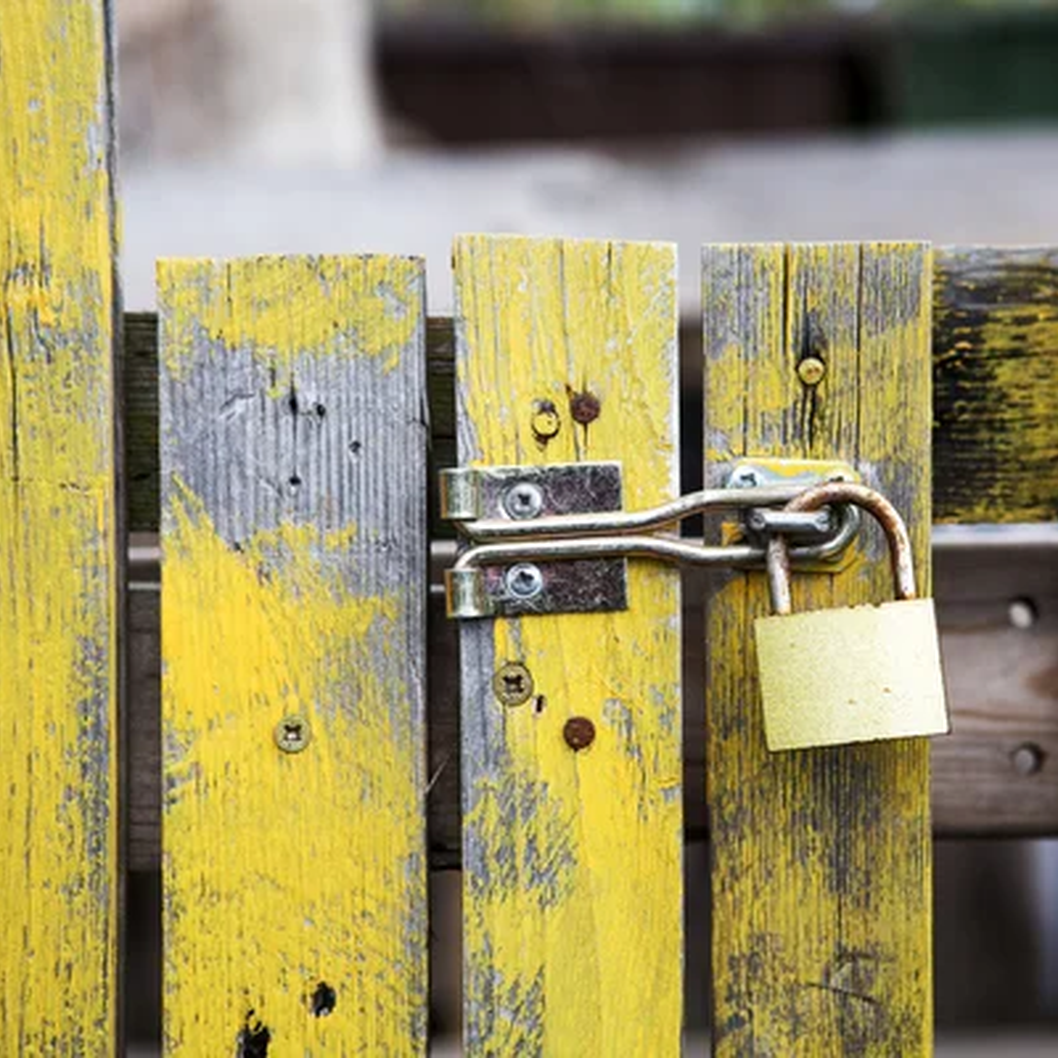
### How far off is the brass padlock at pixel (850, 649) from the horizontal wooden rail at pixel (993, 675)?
Somewhere around 3.7 inches.

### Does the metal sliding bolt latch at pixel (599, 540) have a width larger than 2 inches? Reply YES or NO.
NO

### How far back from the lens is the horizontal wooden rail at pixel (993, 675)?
The horizontal wooden rail at pixel (993, 675) sits about 21.2 inches away.

